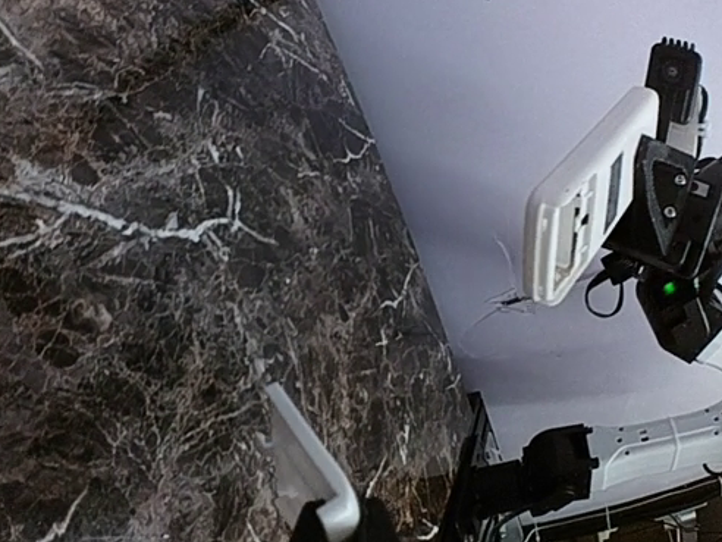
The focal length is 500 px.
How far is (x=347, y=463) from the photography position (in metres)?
0.339

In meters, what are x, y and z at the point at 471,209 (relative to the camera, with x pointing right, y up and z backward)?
(0.161, 0.089, -0.718)

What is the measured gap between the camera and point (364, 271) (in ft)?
1.576

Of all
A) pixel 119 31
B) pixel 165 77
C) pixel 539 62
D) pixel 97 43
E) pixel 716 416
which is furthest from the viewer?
pixel 539 62

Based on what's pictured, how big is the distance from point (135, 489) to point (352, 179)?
1.350 feet

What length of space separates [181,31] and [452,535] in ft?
1.701

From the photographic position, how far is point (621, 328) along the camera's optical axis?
26.69 inches

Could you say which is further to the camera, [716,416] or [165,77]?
[716,416]

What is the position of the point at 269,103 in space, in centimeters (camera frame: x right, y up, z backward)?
(-7.7, 14.1, -40.5)

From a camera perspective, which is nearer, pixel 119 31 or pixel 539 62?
pixel 119 31

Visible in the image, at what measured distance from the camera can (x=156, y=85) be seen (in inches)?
10.57

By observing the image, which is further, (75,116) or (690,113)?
(690,113)

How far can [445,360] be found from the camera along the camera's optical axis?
644 mm

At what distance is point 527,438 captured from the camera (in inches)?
29.79

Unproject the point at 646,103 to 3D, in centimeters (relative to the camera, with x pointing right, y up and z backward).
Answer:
(14.4, 8.1, -21.5)

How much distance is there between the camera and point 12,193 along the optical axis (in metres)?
0.163

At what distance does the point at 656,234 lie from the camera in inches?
9.66

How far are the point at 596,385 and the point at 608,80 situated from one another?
45.0cm

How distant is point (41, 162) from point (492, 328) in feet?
2.180

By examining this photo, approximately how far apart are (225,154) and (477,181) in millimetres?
471

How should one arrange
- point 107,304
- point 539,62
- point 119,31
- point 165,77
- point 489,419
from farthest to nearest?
point 489,419 > point 539,62 > point 165,77 > point 119,31 > point 107,304

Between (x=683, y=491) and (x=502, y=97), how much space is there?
694 millimetres

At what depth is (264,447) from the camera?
0.263m
